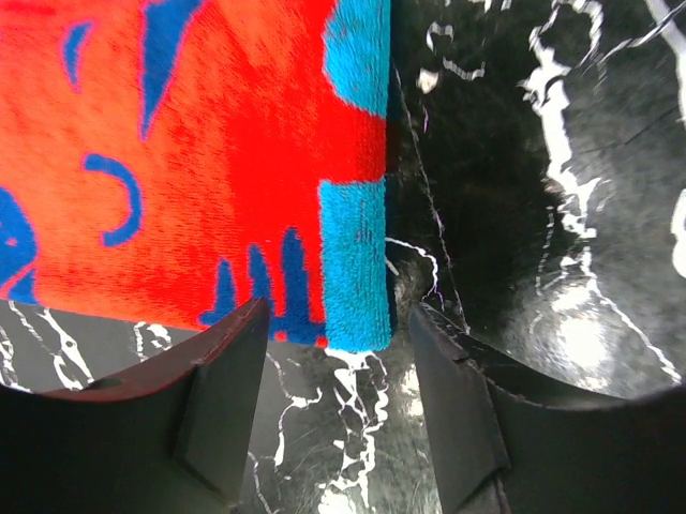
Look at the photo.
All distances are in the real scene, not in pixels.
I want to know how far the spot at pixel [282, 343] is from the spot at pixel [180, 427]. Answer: Roughly 4.3 inches.
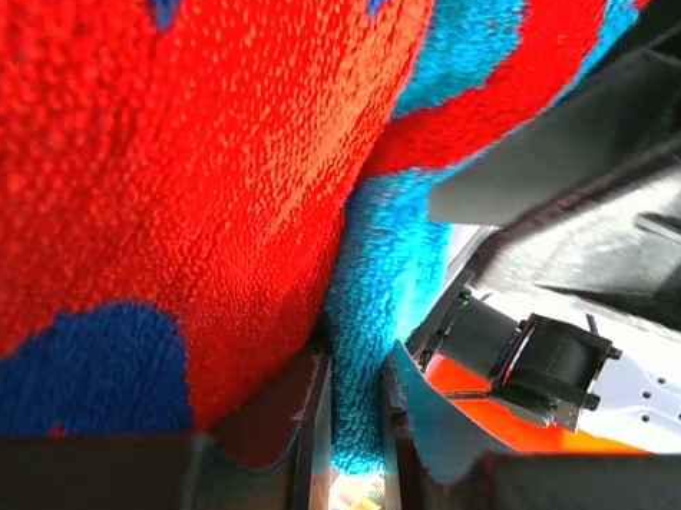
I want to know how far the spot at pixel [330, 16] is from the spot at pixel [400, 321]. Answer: Roughly 3.0 inches.
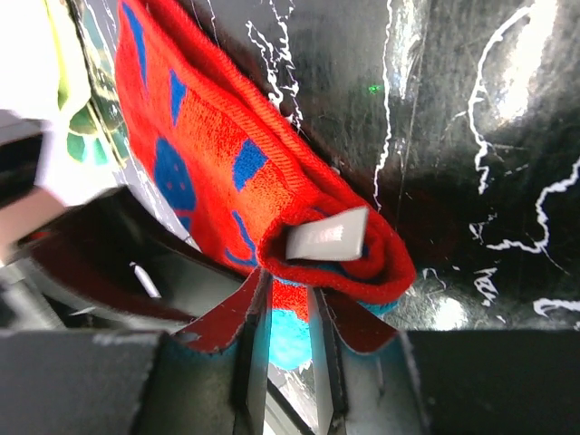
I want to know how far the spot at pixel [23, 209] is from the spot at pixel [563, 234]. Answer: Roughly 8.9 inches.
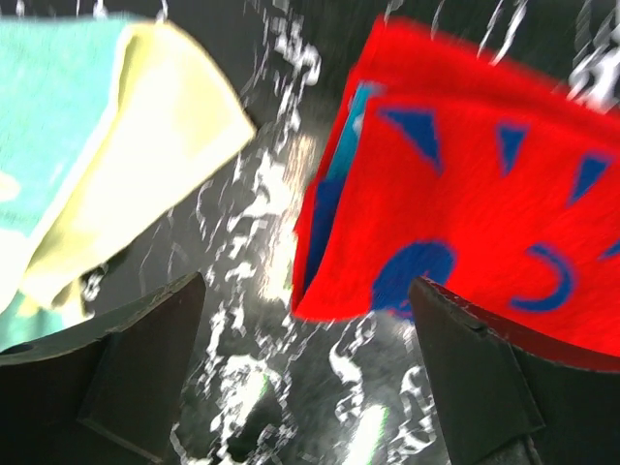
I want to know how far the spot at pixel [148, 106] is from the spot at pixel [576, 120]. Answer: Roughly 9.7 inches.
